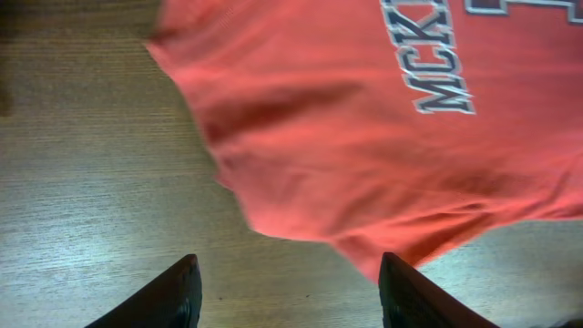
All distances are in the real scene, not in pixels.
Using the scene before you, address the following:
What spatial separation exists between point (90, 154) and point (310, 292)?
0.211 meters

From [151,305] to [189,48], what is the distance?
0.170 metres

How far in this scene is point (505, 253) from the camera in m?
0.282

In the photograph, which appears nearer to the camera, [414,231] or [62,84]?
[62,84]

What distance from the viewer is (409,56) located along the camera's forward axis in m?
0.207

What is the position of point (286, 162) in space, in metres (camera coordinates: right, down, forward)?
(-0.004, -0.002, 0.225)

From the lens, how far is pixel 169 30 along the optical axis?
187 millimetres

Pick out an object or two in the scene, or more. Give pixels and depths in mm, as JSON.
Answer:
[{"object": "shirt", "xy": [365, 155], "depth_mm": 230}]

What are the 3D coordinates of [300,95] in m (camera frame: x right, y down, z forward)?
(0.006, -0.049, 0.209)

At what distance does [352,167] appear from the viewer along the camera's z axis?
0.232 m

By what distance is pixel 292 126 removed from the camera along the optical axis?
0.215 meters

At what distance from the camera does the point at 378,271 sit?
267 mm

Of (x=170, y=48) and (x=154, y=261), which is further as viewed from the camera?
(x=154, y=261)

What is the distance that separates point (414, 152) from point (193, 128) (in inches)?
6.67

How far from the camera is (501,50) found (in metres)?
0.213

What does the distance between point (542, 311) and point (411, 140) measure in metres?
0.261

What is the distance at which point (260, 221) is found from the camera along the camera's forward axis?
239 mm

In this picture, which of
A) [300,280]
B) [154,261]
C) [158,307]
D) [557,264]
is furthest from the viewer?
[557,264]
